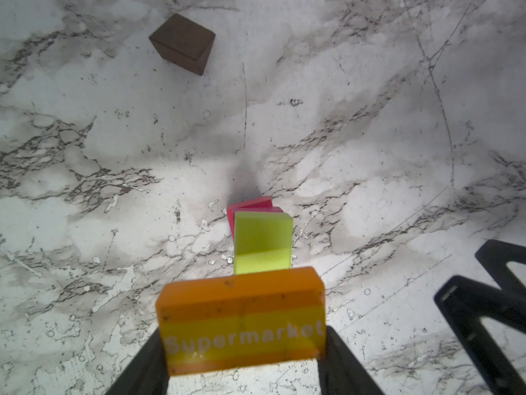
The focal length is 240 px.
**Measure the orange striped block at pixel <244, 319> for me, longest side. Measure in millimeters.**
Around 56 mm

